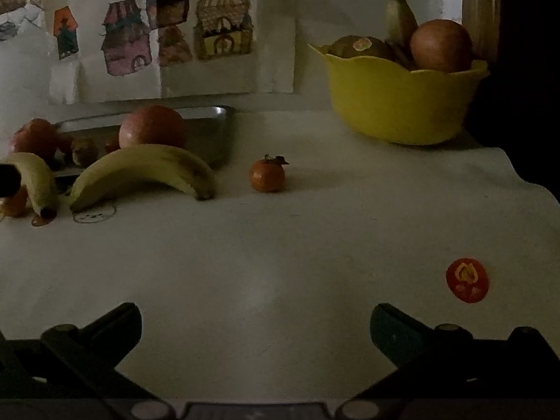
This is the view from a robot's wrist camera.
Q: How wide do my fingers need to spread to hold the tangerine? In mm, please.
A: 30 millimeters
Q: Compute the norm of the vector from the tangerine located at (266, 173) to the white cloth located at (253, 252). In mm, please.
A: 82 millimeters
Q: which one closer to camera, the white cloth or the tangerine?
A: The white cloth
